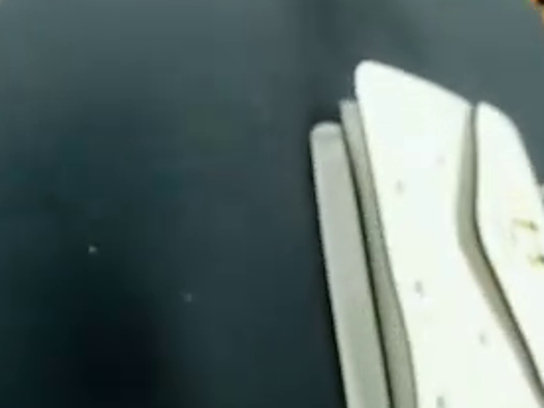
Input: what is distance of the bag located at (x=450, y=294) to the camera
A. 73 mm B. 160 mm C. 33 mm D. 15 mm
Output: B. 160 mm
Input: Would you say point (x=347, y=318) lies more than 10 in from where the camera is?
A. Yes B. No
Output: B. No
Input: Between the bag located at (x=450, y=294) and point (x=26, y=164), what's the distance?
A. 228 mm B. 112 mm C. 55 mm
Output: A. 228 mm
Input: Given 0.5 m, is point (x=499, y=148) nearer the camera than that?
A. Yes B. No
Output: A. Yes
